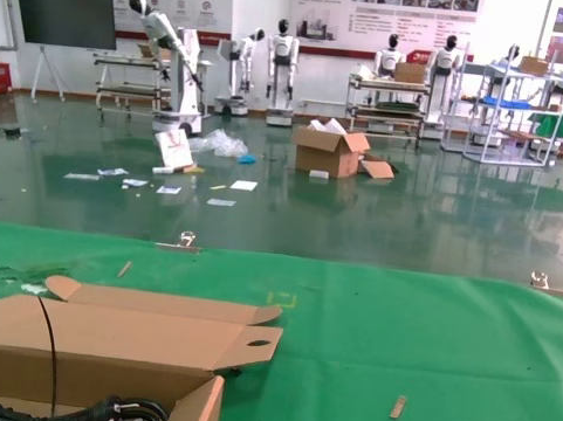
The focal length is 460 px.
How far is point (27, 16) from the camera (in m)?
5.779
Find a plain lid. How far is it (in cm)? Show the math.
Pixel: (74, 291)
Edge pixels: (47, 286), (275, 319)
Size in the image = √((275 - 47)² + (319 - 286)²) = 230 px
Real size ≈ 29.2 cm
Depth = focal length · real size / size in the image = 460 · 29.2 / 230 = 58.4 cm
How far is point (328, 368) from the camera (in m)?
0.497
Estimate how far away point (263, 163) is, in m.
4.561
